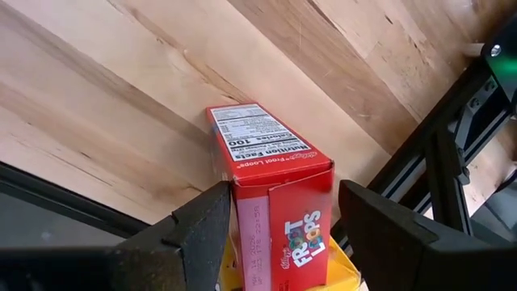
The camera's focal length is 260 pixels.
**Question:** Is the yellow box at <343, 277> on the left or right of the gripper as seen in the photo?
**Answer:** right

